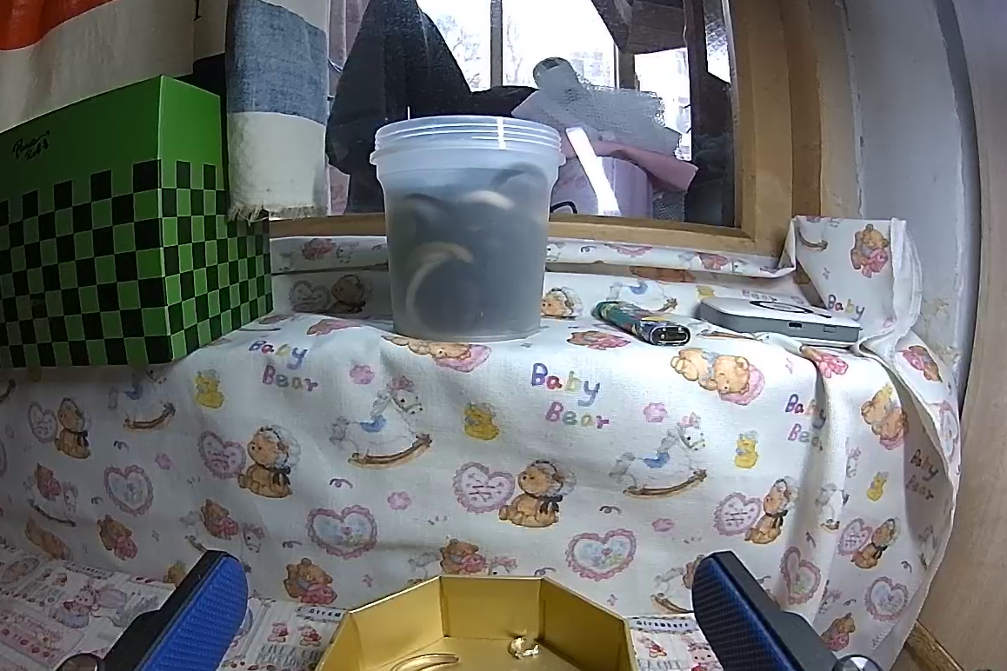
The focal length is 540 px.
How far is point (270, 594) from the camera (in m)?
0.27
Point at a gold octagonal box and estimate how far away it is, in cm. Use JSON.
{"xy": [463, 616], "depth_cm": 24.4}
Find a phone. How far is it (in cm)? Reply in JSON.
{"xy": [811, 326], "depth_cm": 25.6}
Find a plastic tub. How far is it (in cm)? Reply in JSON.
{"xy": [469, 184], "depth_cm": 22.4}
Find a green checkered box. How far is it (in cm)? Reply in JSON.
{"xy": [96, 243], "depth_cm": 19.3}
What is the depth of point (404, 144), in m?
0.22
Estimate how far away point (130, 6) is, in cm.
23.6
